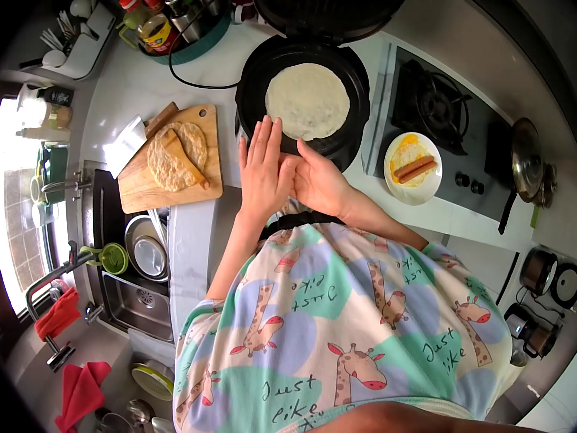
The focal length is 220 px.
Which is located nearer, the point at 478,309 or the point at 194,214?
the point at 478,309

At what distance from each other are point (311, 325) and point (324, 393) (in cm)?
7.2

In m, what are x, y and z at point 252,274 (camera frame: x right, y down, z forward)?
(-0.045, 0.072, 0.269)

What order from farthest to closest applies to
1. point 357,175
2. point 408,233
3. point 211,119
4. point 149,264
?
point 149,264 → point 357,175 → point 211,119 → point 408,233

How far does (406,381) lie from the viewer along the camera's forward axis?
126 millimetres

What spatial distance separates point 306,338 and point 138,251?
780mm

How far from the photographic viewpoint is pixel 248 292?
0.812ft

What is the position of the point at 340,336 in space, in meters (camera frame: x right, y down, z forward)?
(0.046, 0.111, 0.180)

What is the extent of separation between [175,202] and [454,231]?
2.940ft

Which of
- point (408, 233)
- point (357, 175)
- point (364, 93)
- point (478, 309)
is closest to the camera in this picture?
point (478, 309)

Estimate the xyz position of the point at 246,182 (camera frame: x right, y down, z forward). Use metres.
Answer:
(-0.073, -0.058, 0.373)

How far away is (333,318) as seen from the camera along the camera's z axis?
0.20 meters

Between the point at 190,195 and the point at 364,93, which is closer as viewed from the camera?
the point at 364,93

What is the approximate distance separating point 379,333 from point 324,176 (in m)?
0.22

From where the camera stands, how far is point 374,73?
1.675 ft

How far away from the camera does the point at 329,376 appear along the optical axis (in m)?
0.15

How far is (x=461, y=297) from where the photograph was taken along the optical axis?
0.18m

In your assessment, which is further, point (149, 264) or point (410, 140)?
point (149, 264)

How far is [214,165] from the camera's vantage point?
0.53m

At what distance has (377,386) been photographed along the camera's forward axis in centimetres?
13.0

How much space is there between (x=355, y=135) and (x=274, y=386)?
519 millimetres

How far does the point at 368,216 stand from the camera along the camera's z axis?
33.9cm

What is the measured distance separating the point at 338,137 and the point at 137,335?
105.7cm
